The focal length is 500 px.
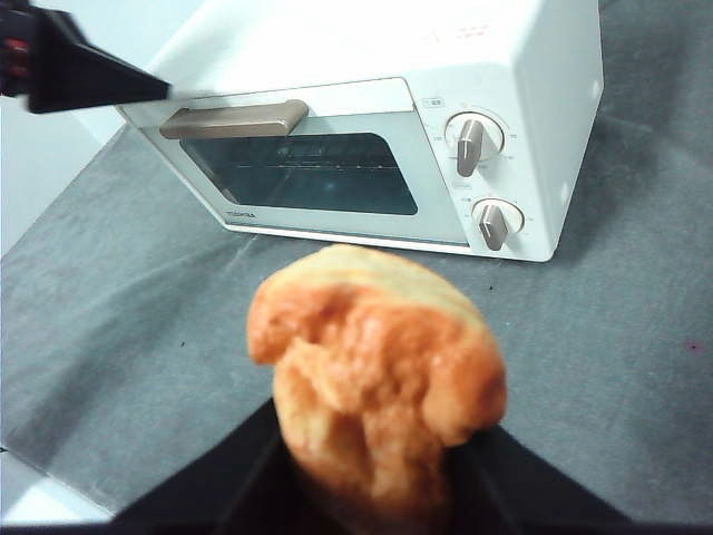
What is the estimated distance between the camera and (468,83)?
0.914ft

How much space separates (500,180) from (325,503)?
27.9 cm

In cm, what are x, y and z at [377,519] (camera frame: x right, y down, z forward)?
(0.2, 4.0, 8.0)

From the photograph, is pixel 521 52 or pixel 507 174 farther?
pixel 507 174

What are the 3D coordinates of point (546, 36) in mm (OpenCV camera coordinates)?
(107, -135, 298)

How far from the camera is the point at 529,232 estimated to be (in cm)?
36.0

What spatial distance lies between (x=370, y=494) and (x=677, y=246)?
0.380 meters

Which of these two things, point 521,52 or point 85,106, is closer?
point 521,52

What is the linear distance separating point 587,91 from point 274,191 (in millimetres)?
293

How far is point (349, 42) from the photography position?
0.336 m

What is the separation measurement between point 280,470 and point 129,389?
19.13 inches

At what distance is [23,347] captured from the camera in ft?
2.066

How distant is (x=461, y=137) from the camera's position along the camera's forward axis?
0.293 meters

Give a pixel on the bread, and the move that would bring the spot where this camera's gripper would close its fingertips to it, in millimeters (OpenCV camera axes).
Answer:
[373,378], offset (0, -12, -45)

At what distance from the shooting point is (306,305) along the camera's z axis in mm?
82

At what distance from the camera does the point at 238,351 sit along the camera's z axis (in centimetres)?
48.5

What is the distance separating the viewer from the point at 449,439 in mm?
81

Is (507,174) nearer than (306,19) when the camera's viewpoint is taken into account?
Yes
